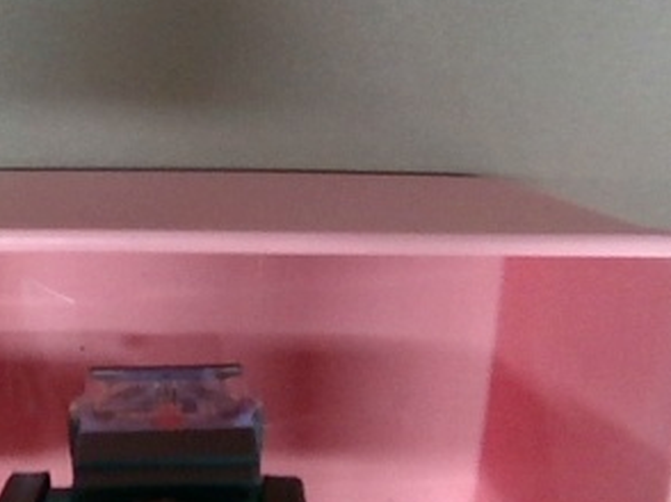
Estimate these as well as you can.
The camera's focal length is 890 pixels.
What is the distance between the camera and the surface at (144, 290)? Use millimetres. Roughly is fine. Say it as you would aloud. two hundred six millimetres
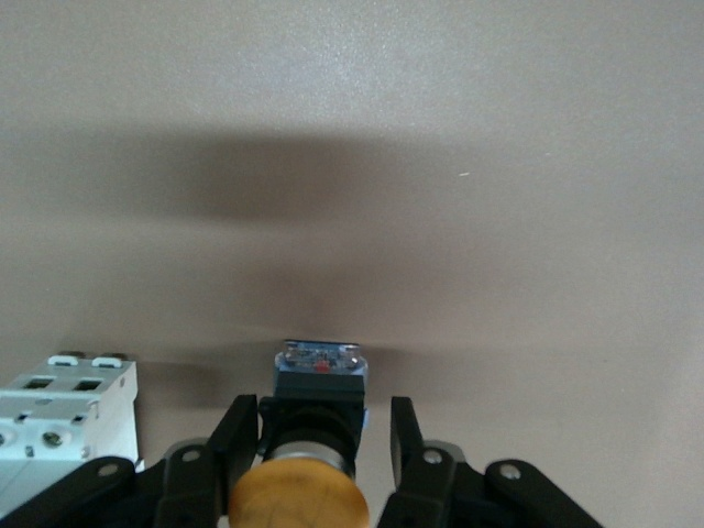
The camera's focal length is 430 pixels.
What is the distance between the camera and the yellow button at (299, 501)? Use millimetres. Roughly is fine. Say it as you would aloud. one hundred seven millimetres
